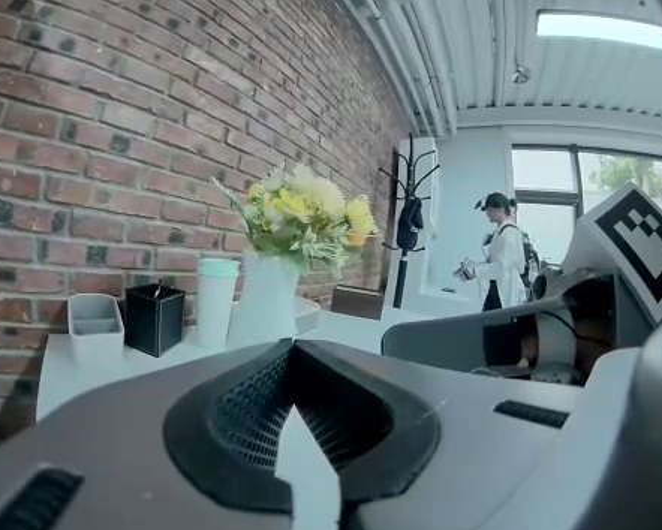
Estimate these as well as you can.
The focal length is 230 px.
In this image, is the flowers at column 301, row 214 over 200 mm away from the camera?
yep
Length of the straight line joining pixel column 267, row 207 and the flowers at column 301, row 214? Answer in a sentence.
The 3D distance between pixel column 267, row 207 and the flowers at column 301, row 214 comes to 46 mm.
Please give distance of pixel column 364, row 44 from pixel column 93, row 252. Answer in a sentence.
In the real scene, pixel column 364, row 44 and pixel column 93, row 252 are separated by 1892 mm, point to point.
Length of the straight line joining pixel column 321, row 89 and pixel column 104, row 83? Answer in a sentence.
In the real scene, pixel column 321, row 89 and pixel column 104, row 83 are separated by 856 mm, point to point.
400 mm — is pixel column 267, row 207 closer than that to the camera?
yep
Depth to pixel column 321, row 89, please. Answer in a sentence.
In this image, the depth of pixel column 321, row 89 is roughly 833 mm.
